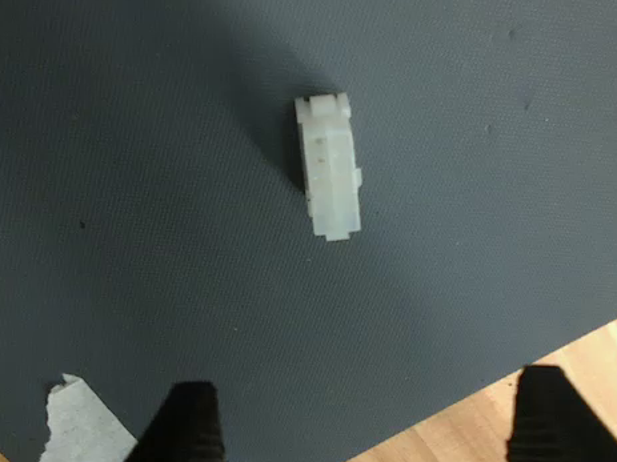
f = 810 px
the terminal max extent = 3.0 cm
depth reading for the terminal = 16.6 cm
